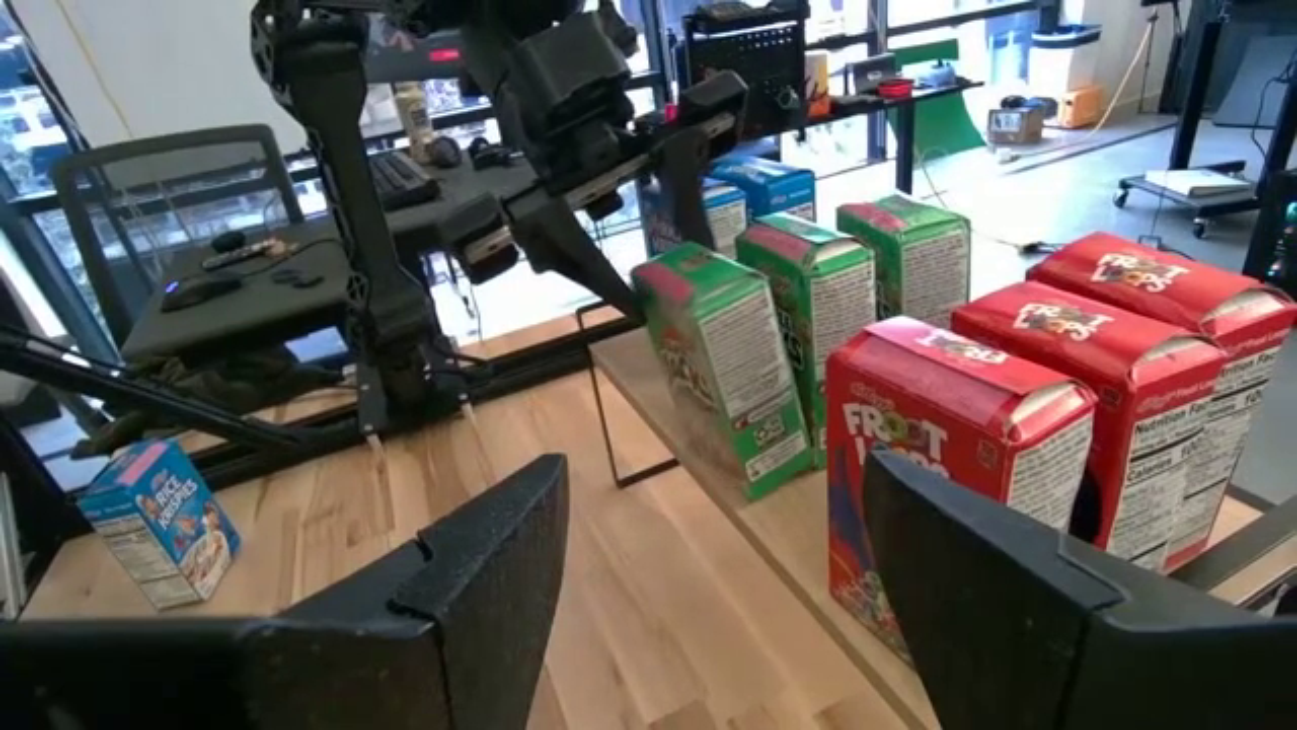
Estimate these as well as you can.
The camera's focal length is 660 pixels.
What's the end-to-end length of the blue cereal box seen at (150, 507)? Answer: 5.3 inches
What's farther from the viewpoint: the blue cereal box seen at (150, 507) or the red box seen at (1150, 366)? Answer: the blue cereal box
